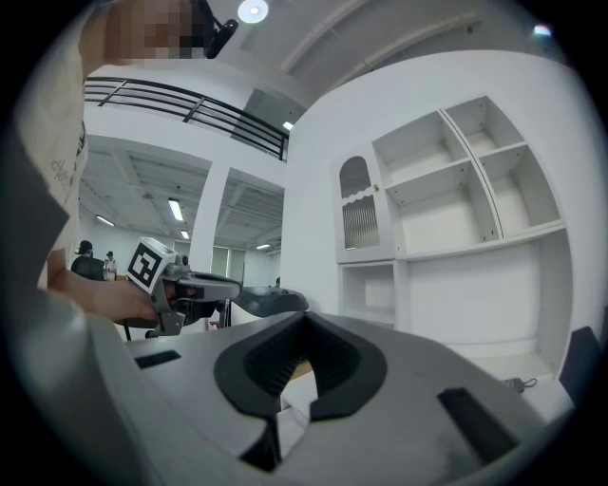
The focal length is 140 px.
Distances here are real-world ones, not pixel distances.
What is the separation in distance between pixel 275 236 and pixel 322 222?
3748 mm

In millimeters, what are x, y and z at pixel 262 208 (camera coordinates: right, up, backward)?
(-936, 671, -3074)

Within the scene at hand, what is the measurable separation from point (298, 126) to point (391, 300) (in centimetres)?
270.3

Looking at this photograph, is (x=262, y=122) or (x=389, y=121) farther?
(x=262, y=122)

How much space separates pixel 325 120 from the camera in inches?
57.97

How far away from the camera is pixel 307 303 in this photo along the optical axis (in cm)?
100.4

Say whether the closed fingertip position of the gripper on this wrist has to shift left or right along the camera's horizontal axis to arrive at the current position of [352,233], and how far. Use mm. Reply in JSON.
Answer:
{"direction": "right", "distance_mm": 248}

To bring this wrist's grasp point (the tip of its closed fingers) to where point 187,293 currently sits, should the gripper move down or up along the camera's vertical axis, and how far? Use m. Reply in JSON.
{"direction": "down", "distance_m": 0.036}

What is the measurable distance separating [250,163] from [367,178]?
160.3 centimetres

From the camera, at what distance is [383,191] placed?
0.589 m

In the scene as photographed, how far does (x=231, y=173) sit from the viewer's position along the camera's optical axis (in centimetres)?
160.9

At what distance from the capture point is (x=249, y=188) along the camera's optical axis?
232.3 centimetres

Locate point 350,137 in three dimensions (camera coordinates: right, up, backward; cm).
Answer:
(41.6, 93.0, -111.7)

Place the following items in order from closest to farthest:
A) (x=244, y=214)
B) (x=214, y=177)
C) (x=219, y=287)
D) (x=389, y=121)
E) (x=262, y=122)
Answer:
(x=219, y=287)
(x=389, y=121)
(x=214, y=177)
(x=262, y=122)
(x=244, y=214)

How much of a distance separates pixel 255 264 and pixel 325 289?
5839 mm

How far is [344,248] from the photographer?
0.717 meters

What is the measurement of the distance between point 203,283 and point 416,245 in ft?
2.915

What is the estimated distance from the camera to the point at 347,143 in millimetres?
1134

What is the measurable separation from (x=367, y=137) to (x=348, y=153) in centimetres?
42.7

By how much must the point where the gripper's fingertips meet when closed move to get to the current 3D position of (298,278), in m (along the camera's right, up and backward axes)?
(-0.052, -0.348, -1.284)

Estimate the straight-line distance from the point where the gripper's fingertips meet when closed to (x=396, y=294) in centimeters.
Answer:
56.8

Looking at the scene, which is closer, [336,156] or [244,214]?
[336,156]

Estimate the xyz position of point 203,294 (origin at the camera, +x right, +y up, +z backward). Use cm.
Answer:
(-16.4, -9.2, -19.5)

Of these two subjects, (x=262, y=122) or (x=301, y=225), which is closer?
(x=301, y=225)

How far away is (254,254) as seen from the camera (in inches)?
254.37

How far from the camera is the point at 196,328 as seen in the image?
1.650 ft

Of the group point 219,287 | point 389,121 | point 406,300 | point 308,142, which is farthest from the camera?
point 308,142
